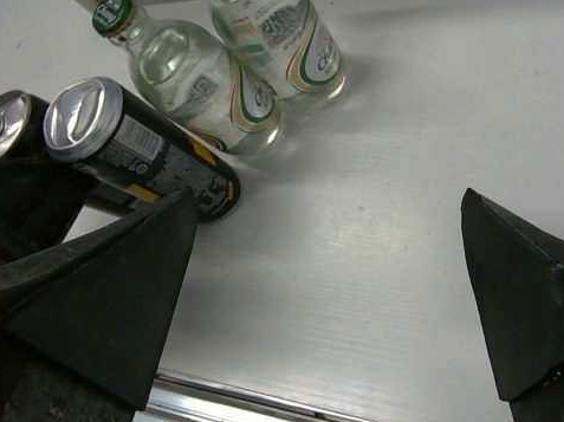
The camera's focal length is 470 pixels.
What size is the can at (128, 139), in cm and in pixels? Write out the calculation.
Actual size ≈ 14.8 cm
Edge pixels: (50, 104), (239, 190)
Size in pixels = √((239 - 50)² + (190 - 104)²) = 208 px
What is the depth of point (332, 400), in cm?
30.1
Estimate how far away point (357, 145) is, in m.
0.365
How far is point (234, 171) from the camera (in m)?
0.382
